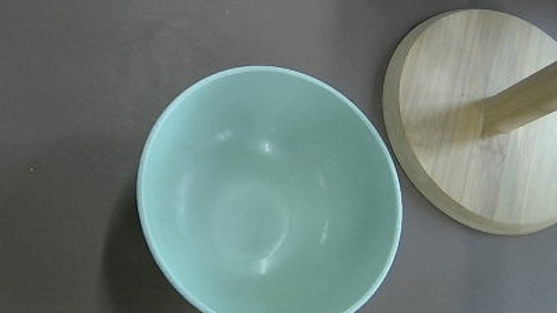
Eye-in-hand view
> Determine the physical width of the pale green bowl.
13.4 centimeters
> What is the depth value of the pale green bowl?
35.7 centimeters
